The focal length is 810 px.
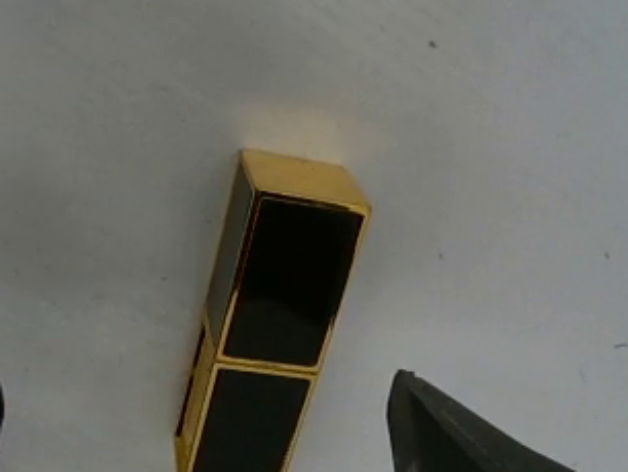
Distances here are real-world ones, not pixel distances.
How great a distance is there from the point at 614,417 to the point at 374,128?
109mm

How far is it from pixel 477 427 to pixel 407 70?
7.9cm

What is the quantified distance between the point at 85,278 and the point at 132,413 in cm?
3.8

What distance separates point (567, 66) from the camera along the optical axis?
0.567 ft

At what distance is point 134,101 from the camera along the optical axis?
0.156 metres

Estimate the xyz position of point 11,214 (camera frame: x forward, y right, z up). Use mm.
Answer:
(159, -62, 4)

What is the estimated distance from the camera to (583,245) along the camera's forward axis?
192 mm

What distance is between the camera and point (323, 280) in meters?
0.155

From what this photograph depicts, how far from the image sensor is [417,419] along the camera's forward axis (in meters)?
0.127

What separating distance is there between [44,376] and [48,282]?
0.025 meters

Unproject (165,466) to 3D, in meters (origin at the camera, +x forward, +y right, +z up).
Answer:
(0.194, -0.037, -0.058)

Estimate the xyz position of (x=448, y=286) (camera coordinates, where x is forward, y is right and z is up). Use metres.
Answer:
(0.189, 0.030, -0.012)

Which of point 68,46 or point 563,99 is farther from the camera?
point 563,99

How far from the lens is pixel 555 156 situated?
0.181 m

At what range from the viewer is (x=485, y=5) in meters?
0.164

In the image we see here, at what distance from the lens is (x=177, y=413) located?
18.8 cm

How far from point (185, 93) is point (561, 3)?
0.076 metres

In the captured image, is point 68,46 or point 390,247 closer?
point 68,46

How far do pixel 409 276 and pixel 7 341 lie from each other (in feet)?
0.300

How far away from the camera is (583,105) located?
0.582ft
